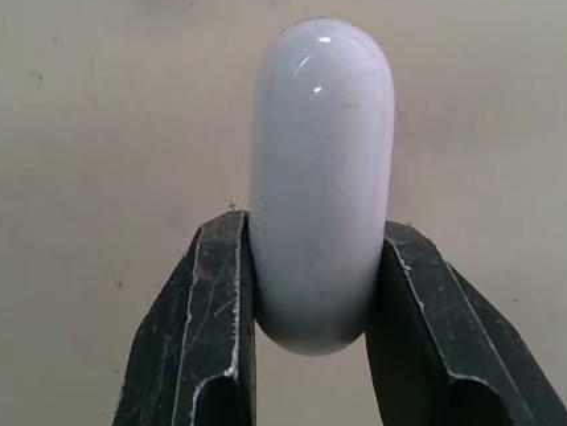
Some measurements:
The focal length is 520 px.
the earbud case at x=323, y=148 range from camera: 3 inches
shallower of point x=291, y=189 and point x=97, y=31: point x=291, y=189
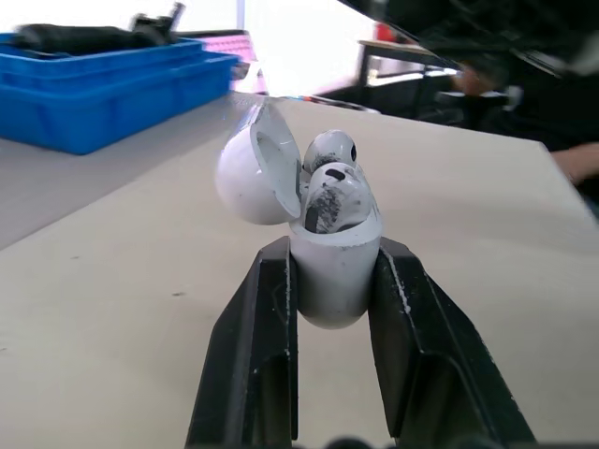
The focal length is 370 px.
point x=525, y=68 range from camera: 6 inches
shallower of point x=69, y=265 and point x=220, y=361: point x=220, y=361
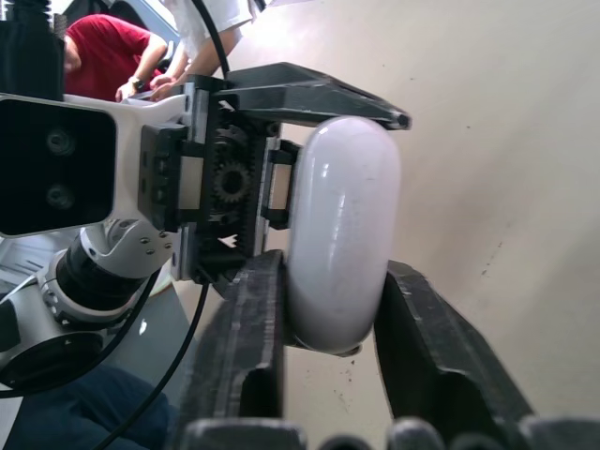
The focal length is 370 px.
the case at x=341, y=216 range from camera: 3 inches
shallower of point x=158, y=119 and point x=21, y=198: point x=21, y=198
